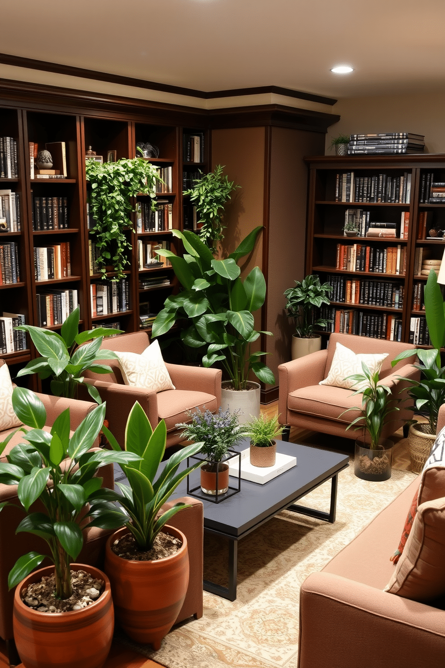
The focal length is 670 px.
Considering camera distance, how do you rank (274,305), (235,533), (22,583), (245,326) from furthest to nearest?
(274,305) > (245,326) > (235,533) > (22,583)

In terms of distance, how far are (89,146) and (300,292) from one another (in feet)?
6.56

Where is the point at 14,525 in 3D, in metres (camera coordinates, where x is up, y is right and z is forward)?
(-0.69, -0.75, 2.41)

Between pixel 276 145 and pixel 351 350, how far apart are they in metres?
1.78

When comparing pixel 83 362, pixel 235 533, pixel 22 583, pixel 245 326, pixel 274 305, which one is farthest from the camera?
pixel 274 305

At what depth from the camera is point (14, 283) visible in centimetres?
416

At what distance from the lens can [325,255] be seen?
6.01 metres

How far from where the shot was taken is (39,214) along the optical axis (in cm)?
432

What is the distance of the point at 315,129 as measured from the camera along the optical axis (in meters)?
5.72

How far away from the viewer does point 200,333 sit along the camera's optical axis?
4.83 meters

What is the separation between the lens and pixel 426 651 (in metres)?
1.74

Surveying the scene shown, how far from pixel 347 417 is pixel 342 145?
2464mm

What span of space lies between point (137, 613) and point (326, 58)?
10.6 feet

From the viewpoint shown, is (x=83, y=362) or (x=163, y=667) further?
(x=83, y=362)

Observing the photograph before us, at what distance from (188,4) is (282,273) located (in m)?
2.95

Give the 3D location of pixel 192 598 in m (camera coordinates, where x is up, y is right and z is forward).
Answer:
(-1.06, -0.12, 2.67)

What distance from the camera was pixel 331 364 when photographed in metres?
4.75

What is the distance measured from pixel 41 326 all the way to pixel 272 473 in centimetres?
196

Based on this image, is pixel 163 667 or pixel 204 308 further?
pixel 204 308

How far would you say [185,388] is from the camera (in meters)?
4.54

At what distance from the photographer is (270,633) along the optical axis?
2.65 meters

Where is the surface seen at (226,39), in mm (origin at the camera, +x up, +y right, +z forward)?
(1549, 22, 3498)

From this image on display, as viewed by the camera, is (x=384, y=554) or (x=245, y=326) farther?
(x=245, y=326)
